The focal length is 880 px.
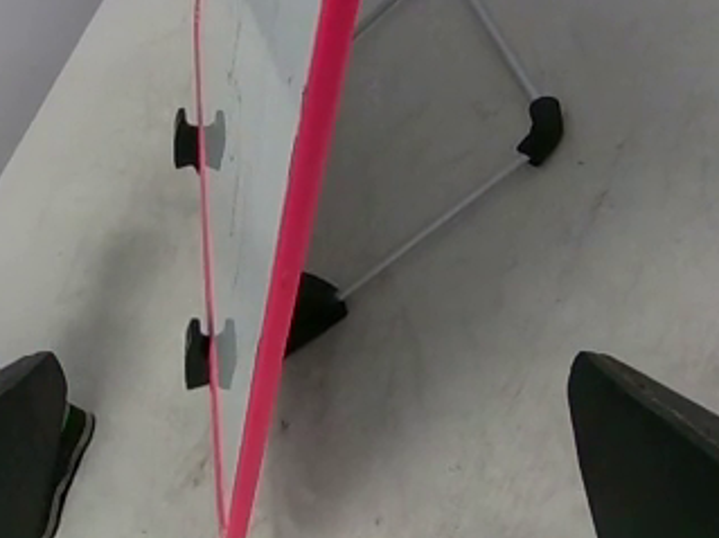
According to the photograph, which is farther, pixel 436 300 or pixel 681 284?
pixel 436 300

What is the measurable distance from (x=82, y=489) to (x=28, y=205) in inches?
12.40

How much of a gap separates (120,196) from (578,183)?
0.341m

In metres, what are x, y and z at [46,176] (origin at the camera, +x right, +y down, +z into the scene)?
(-0.243, -0.071, 0.670)

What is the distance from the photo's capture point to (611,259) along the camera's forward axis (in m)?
0.274

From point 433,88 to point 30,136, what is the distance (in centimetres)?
49.2

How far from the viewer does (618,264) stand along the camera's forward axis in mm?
272

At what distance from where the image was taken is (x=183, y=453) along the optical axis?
0.381 meters

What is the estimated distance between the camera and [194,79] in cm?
55.9

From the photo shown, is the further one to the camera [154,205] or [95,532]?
[154,205]

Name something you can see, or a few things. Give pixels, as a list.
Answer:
- thin wire stand [544,133]

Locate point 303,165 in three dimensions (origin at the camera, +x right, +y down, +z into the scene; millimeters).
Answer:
(-11, -20, 172)

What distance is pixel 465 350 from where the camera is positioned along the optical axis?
0.977 feet

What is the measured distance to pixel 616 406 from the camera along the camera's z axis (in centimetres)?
13.0

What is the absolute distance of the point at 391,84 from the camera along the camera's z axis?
15.70 inches

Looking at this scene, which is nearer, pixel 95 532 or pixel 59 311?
pixel 95 532

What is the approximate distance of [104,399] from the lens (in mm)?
449

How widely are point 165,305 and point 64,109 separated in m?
0.337
